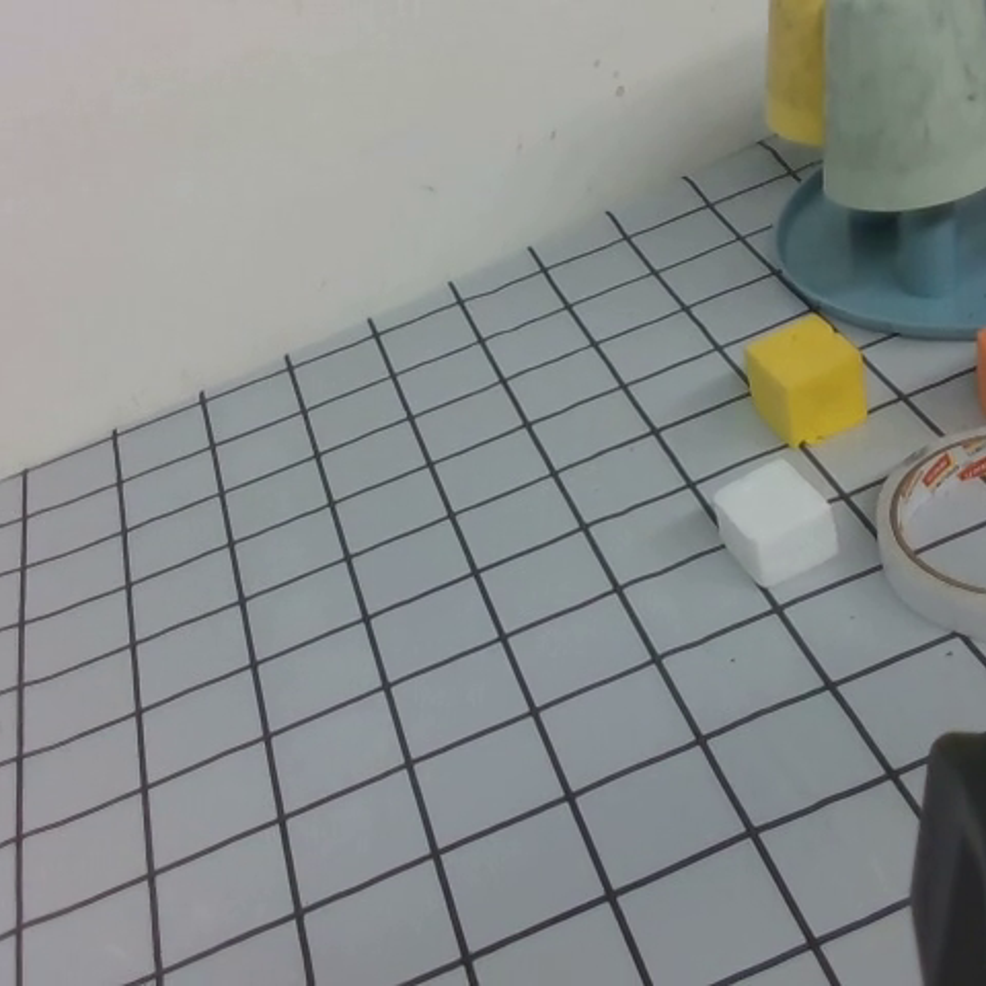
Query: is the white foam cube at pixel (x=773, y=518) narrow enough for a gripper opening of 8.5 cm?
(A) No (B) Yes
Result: (B)
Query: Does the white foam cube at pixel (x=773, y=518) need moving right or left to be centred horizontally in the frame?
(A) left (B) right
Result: (A)
